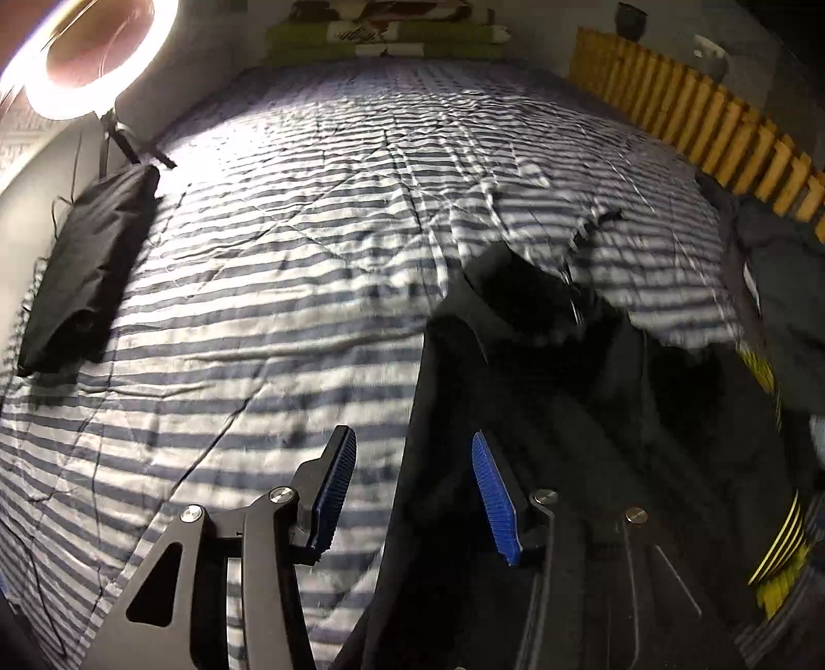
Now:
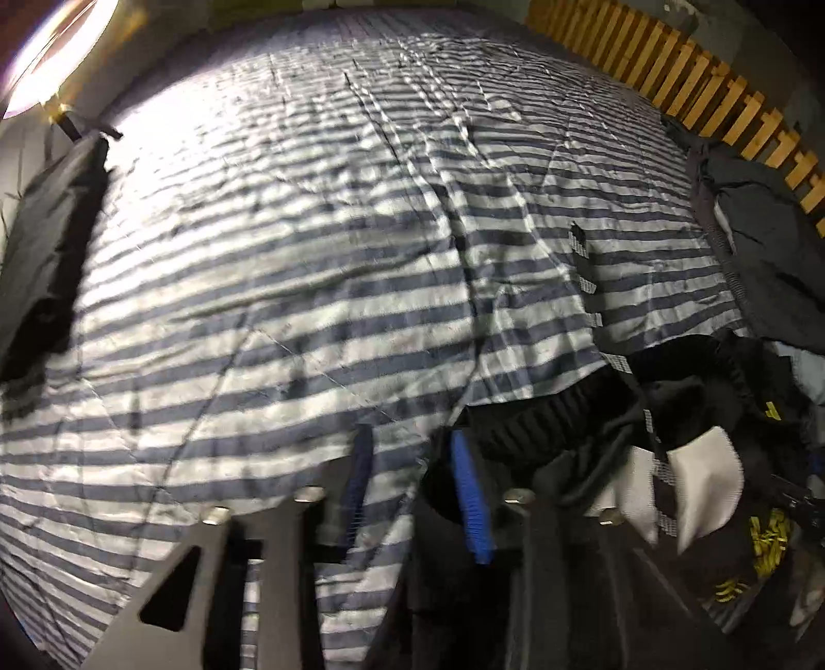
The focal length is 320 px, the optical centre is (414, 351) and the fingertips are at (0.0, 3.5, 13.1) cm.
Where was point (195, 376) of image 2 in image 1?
[210, 412]
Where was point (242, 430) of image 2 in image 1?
[244, 468]
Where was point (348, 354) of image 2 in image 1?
[346, 416]
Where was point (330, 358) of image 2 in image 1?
[329, 418]
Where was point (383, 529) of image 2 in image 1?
[354, 578]
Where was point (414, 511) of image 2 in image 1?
[385, 562]
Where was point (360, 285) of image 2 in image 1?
[365, 353]
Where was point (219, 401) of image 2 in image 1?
[227, 438]
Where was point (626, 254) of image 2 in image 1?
[643, 330]
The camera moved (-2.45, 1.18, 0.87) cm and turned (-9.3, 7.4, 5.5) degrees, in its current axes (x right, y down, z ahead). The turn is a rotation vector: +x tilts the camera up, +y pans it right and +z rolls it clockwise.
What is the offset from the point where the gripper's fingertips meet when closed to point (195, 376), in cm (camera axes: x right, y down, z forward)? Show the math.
Same point in image 1: (210, 412)
Lens distortion: significant, but it mostly cancels in the depth
Without the rotation = (210, 412) rotated by (9.3, -7.4, -5.5) degrees = (157, 385)
Shift in x = 157 − 195 = -38 px
Pixels from centre = 157 − 414 = -257 px
Depth = (focal length × move right − pixels from centre × move ahead) ÷ shift = (320 × (-2.45) − (-257) × 0.87) ÷ (-38) = (-784 − (-223.59)) ÷ (-38) = -560.41 ÷ (-38) = 14.7 cm
Right of the camera ≈ -12.2 cm
Down from the camera ≈ 1.4 cm
Offset = (right, down, depth) − fingertips = (-12.2, 1.4, 14.7) − (0.0, 3.5, 13.1) = (-12.2, -2.1, 1.6) cm
Is that point where the fingertips would close? no
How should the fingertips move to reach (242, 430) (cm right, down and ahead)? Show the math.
Same point in image 1: (244, 468)
Lens distortion: too large to triangulate
Depth ≈ 14.8 cm
Right of the camera ≈ -9.1 cm
Down from the camera ≈ 4.2 cm
Offset = (right, down, depth) − fingertips = (-9.1, 4.2, 14.8) − (0.0, 3.5, 13.1) = (-9.1, 0.7, 1.7) cm
Is that point where the fingertips would close? no
